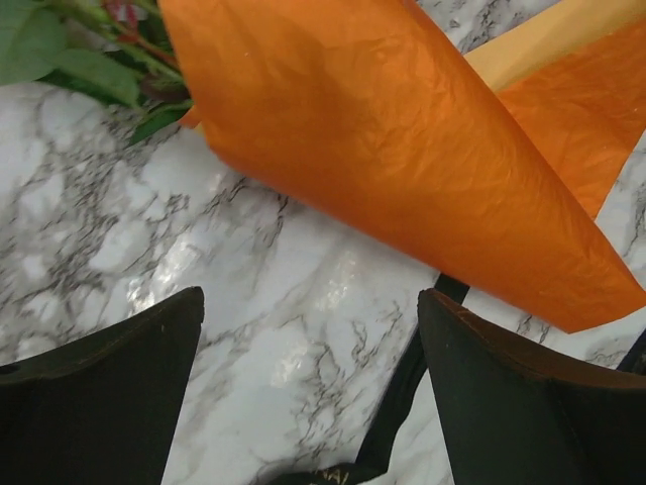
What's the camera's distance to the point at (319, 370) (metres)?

0.270 m

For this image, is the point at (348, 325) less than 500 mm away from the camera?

yep

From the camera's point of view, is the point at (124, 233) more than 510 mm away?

nope

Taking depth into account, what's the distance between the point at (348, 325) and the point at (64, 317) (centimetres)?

17.5 cm

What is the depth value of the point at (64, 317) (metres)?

0.233 m

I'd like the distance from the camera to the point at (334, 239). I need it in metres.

0.255 m

